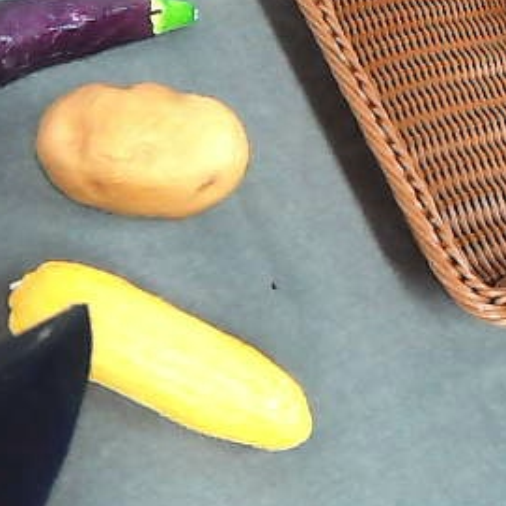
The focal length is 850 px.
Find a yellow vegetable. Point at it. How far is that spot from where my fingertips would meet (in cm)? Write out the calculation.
Where the fingertips would meet: at (379, 328), depth ≈ 13.3 cm
Yellow vegetable: at (155, 351), depth ≈ 34.0 cm
Forward = object depth - fingertip depth = 34.0 - 13.3 = 20.7 cm
Right of the fingertips ≈ -9.0 cm
Down from the fingertips ≈ 5.1 cm
Straight-line distance = sqrt(forward^2 + right^2 + down^2) = sqrt(20.7^2 + (-9.0)^2 + 5.1^2) = 23.1 cm
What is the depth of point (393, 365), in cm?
41.0
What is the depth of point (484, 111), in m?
0.505
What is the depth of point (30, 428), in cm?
11.0
